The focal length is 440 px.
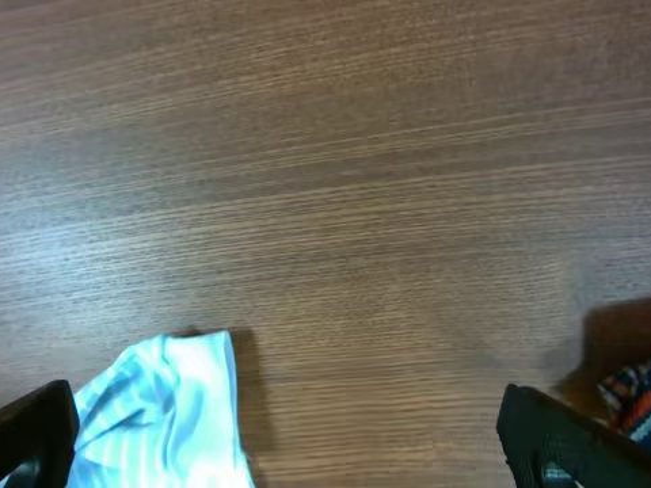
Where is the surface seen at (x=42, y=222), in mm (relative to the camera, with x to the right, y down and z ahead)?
(-165, -12, 245)

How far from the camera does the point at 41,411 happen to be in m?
0.078

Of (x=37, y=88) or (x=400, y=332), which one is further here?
(x=37, y=88)

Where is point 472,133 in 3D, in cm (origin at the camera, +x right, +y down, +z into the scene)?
(7.4, -5.6, 22.7)

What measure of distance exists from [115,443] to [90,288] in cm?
8.6

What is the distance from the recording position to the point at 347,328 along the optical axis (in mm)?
230

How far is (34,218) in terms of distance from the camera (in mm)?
246

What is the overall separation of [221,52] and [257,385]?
183mm

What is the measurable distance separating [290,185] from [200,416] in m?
0.129

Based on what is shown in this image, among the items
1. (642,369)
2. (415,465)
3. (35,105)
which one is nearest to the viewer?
(642,369)

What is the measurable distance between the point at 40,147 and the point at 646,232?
1.072 ft

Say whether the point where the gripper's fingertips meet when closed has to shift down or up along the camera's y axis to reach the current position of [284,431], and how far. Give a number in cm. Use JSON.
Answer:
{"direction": "down", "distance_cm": 6.5}

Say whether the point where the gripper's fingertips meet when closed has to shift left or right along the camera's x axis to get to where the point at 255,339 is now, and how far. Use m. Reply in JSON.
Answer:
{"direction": "left", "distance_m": 0.031}

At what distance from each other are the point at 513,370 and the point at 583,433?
0.162 meters

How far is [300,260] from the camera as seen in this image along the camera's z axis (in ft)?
0.763

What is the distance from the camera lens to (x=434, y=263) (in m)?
0.227

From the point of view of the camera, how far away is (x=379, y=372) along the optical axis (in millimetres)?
228

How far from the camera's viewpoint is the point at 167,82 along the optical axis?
0.791 feet

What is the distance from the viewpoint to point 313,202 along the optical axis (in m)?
0.233

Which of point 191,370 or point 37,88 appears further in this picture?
point 37,88

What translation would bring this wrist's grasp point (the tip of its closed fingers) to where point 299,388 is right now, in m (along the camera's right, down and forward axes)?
(-0.008, 0.042, 0.136)

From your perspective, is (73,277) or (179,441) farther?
(73,277)

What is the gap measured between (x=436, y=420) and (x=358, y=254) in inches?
3.64

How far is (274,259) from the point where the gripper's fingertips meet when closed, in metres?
0.143

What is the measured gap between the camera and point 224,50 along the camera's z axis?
9.41 inches

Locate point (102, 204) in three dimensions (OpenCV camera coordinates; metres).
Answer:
(-0.127, -0.023, 0.242)

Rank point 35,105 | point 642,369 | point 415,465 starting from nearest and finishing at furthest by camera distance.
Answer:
point 642,369
point 415,465
point 35,105
